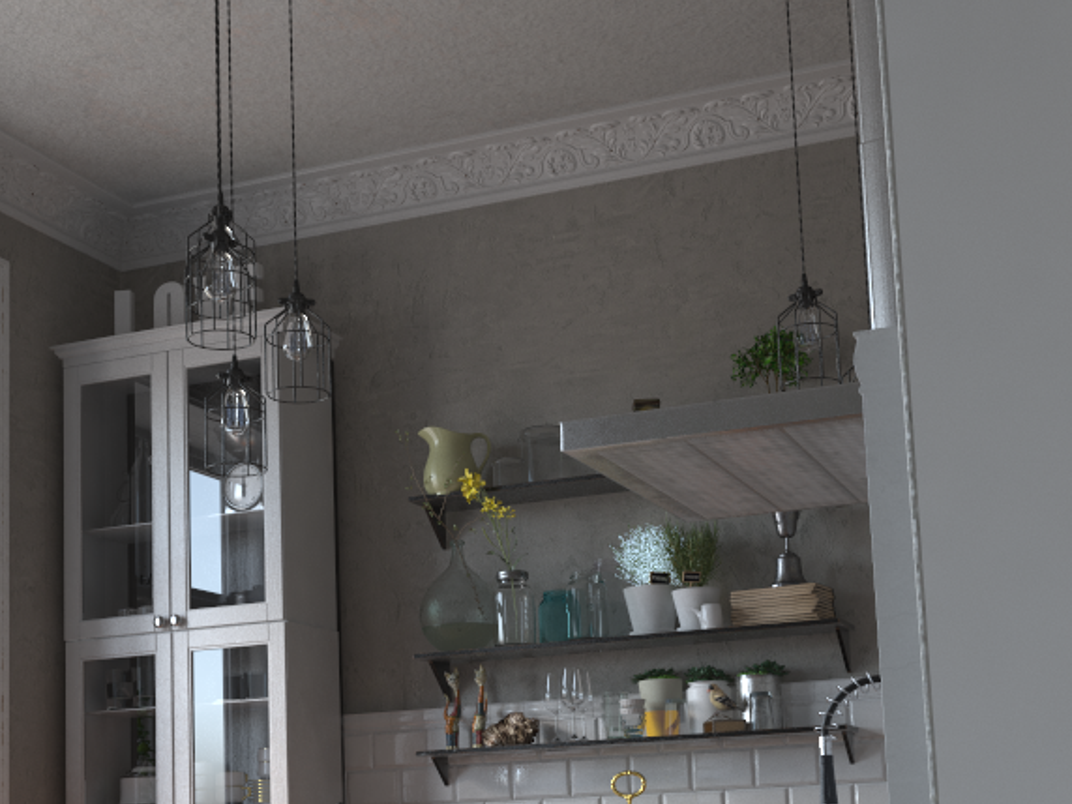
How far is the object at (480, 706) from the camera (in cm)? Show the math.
Edge pixels: (483, 664), (478, 748)
Real size ≈ 25.7 cm
Size in pixels = √((483 − 478)² + (748 − 664)²) = 84 px
Focal length ≈ 1660 px
Depth = focal length × real size ÷ size in pixels = 1660 × 25.7 ÷ 84 = 507.9 cm
